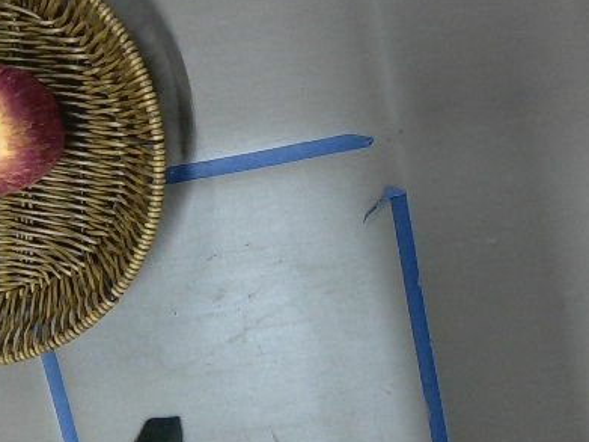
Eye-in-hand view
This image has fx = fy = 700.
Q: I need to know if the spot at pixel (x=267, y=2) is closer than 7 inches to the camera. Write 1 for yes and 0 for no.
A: 0
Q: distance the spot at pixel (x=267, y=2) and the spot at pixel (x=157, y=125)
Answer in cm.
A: 9.6 centimetres
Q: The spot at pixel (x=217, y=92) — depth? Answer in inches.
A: 16.1 inches
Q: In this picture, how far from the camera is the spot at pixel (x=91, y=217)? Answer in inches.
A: 16.7 inches
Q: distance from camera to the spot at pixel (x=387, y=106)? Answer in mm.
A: 401 millimetres
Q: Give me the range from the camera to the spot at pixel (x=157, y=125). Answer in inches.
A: 14.9 inches
